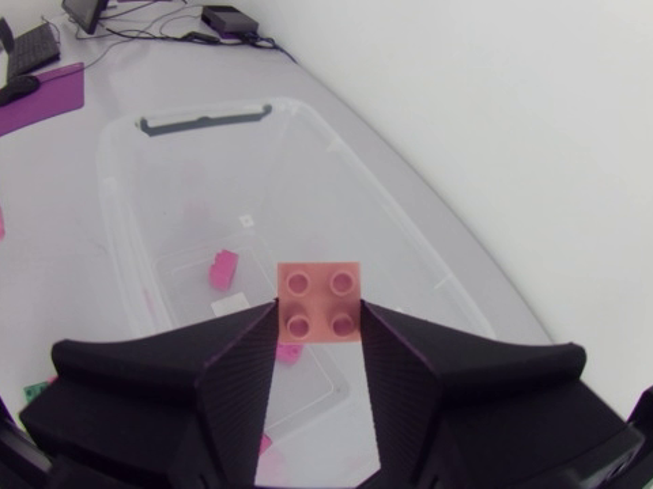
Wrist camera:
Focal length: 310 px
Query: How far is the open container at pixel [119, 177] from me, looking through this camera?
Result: ~6.1 in
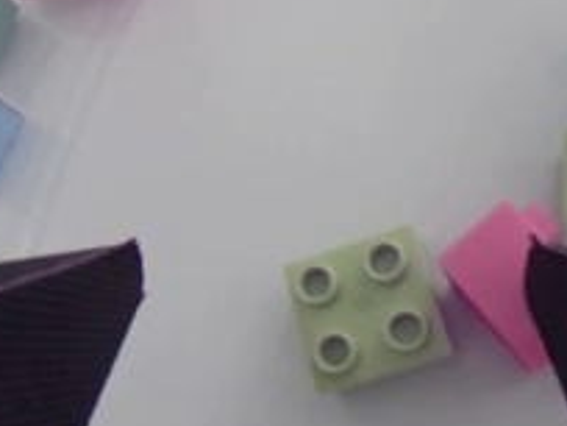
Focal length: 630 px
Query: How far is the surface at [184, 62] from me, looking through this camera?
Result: ~7.8 in
